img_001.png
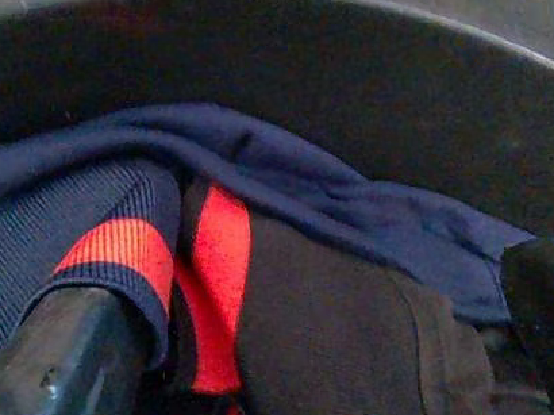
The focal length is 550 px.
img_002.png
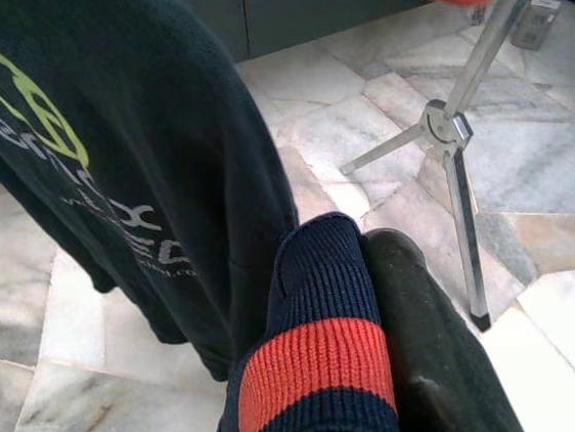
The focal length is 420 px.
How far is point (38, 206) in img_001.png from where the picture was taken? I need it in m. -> Roughly 0.103m
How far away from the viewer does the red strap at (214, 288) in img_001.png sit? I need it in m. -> Roughly 0.111m
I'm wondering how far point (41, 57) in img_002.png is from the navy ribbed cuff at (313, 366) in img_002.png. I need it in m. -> Roughly 0.142m
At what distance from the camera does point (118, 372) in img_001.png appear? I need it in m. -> Roughly 0.071m
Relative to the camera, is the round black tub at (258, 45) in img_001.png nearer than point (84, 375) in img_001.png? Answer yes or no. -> No
